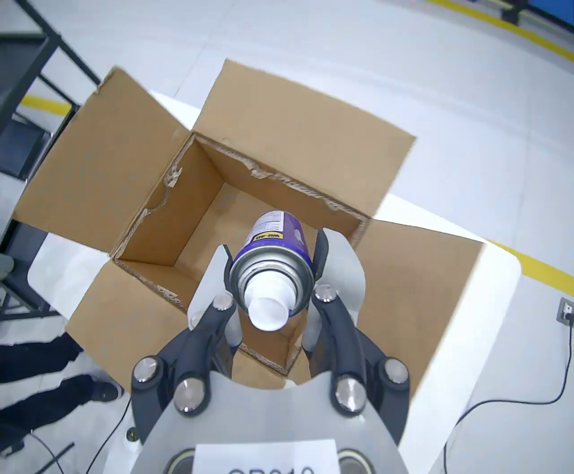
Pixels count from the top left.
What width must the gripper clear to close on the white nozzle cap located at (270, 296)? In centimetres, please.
2.0 centimetres.
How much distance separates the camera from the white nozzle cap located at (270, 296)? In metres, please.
0.086 metres.
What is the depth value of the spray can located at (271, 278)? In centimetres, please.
9.1 centimetres.
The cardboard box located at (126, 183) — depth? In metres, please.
0.295 metres.
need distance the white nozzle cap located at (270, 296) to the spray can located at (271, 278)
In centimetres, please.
0.8 centimetres.
